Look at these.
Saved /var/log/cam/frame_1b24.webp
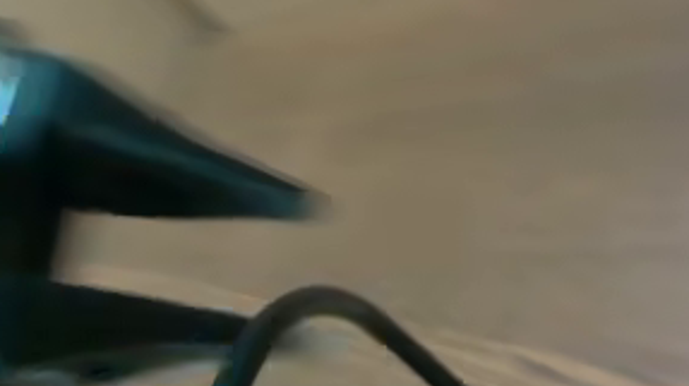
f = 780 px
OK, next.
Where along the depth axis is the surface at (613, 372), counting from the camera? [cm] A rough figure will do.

around 47 cm

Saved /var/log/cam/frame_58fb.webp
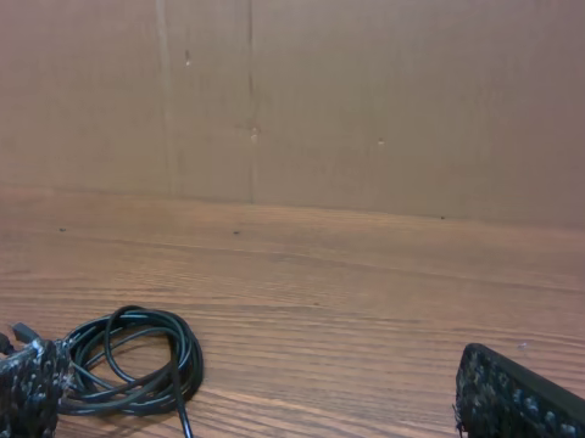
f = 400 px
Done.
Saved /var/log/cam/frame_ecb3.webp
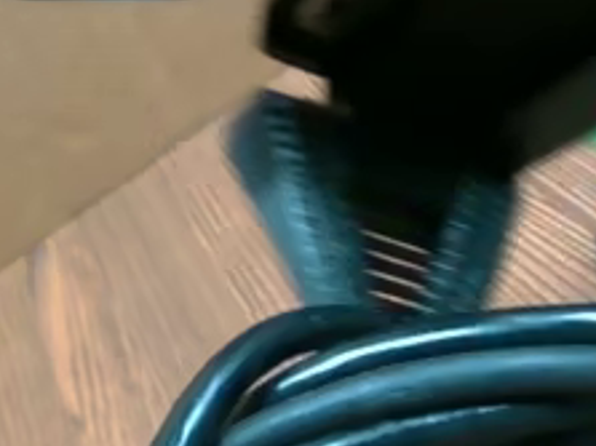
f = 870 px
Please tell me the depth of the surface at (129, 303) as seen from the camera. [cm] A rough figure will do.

around 74 cm

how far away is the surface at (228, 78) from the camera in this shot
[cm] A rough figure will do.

around 87 cm

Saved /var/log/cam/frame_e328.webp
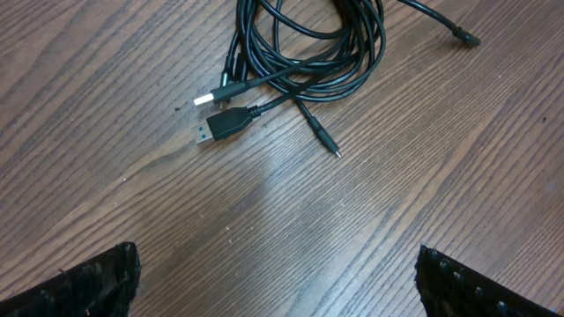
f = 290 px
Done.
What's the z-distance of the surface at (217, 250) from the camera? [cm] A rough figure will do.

around 23 cm

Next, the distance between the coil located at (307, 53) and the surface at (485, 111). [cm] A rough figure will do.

around 18 cm

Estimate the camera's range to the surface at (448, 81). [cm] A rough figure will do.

around 26 cm

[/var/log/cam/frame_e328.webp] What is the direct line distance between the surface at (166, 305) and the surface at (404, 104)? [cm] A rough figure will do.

around 26 cm

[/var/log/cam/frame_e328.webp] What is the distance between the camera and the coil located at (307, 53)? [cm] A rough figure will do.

around 24 cm

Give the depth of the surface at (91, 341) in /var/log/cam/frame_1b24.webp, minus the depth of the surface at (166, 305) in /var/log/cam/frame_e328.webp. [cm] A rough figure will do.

-5 cm

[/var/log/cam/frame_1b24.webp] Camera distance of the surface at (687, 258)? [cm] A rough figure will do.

around 48 cm

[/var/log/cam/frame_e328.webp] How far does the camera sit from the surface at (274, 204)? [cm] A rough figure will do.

around 24 cm

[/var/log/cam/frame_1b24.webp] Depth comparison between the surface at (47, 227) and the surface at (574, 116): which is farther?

the surface at (574, 116)

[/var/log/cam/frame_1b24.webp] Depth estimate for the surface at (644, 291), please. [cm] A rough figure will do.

around 49 cm

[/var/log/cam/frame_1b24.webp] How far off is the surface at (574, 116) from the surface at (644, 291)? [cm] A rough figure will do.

around 16 cm

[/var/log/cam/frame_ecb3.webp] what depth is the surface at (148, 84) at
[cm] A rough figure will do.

around 84 cm

